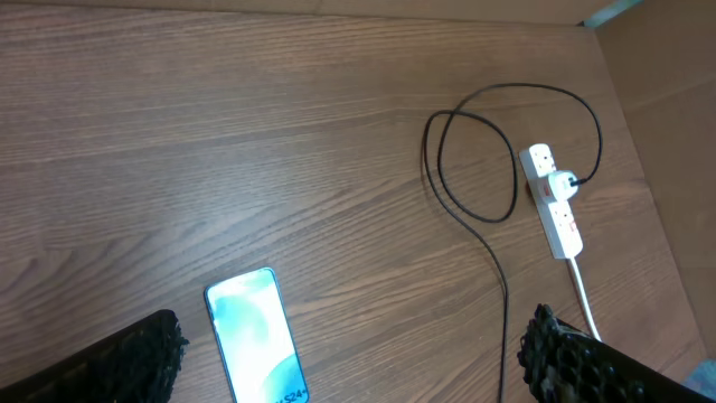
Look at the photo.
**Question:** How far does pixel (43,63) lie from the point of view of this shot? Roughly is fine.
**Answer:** about 36 cm

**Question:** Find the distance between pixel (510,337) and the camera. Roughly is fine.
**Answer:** about 57 cm

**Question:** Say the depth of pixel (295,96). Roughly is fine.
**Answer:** about 48 cm

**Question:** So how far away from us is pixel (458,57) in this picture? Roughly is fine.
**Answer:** about 64 cm

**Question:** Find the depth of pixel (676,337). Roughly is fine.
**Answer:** about 79 cm

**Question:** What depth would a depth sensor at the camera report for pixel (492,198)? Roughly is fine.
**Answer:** about 61 cm

